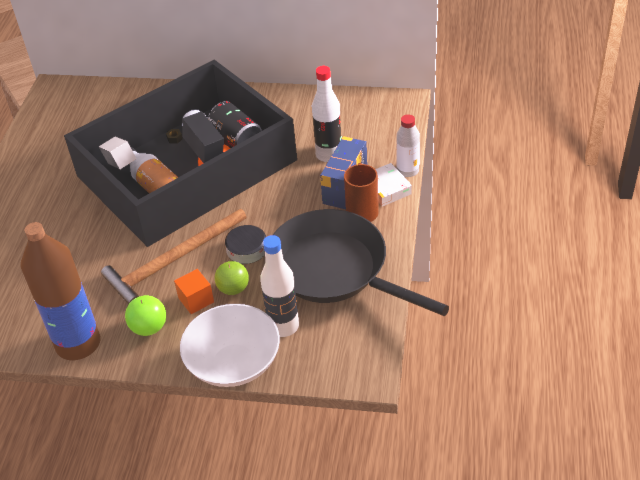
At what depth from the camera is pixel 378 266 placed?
6.306 feet

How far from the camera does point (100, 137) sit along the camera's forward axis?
217.4 centimetres

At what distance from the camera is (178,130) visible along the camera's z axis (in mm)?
2268

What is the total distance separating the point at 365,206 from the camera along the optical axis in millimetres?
2013

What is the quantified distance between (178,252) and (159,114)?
0.413 m

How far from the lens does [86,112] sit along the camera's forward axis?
2.369 meters

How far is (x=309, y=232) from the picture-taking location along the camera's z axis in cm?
202.8

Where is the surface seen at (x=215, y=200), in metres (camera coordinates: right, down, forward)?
(-0.224, -0.085, 2.097)

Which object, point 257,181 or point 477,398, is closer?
point 257,181

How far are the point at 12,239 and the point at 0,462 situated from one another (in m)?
0.741

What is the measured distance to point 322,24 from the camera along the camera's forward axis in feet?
7.418

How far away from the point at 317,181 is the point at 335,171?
0.374ft

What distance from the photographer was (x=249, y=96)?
86.67 inches

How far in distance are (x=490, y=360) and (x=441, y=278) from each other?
0.321 m

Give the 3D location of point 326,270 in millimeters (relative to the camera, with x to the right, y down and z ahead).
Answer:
(13, 61, 1959)

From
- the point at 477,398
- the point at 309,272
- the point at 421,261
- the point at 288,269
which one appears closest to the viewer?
the point at 288,269

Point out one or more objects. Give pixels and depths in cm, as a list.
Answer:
- mug (362, 191): 198.1 cm

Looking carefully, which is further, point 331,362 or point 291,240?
point 291,240
